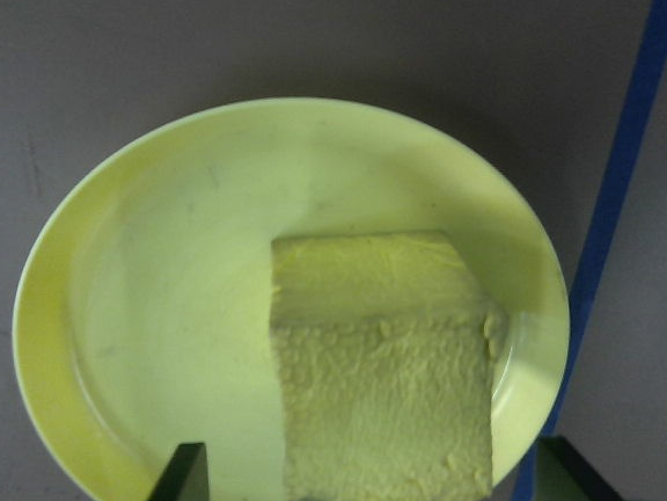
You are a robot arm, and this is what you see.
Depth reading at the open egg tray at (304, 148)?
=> Not in the image.
